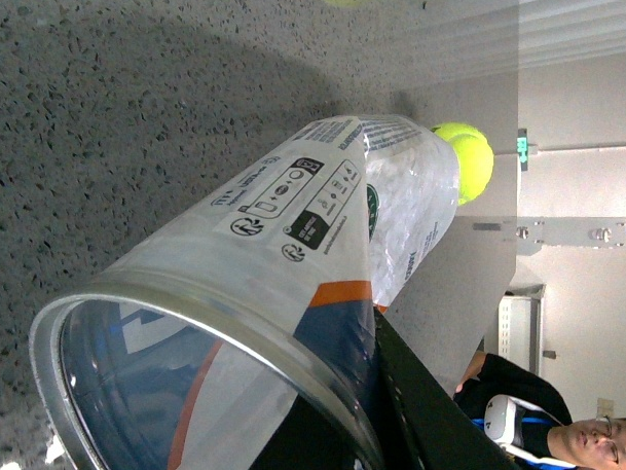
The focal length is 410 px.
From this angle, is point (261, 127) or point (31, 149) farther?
point (261, 127)

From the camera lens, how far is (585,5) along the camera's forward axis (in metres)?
0.916

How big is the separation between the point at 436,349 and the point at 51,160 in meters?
0.420

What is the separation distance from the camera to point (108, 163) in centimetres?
12.7

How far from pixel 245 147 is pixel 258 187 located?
0.087m

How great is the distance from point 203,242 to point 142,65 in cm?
9.0

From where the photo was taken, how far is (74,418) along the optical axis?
10.6cm

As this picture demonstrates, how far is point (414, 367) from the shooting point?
0.248 feet

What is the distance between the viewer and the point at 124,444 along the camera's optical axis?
108 millimetres

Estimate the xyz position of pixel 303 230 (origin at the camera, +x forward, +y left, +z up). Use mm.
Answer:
(87, 2, 1)

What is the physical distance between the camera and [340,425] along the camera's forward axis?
62 millimetres

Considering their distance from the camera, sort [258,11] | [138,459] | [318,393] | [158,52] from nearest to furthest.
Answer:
1. [318,393]
2. [138,459]
3. [158,52]
4. [258,11]

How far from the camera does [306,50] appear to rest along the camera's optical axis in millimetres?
221

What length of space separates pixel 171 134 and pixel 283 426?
11.7cm

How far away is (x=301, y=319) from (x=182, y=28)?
13.0 centimetres

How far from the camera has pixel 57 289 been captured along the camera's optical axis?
0.375 feet

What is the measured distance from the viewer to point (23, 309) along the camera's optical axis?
0.351 ft

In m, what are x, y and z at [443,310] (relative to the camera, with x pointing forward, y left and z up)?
(0.470, -0.150, -0.086)

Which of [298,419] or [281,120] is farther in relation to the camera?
[281,120]

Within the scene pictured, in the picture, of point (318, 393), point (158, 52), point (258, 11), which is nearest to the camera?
point (318, 393)

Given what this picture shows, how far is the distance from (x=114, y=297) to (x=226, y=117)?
119 millimetres

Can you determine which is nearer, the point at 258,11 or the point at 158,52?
the point at 158,52

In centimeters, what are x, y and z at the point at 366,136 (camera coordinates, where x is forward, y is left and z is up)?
(15.3, -2.0, 3.7)
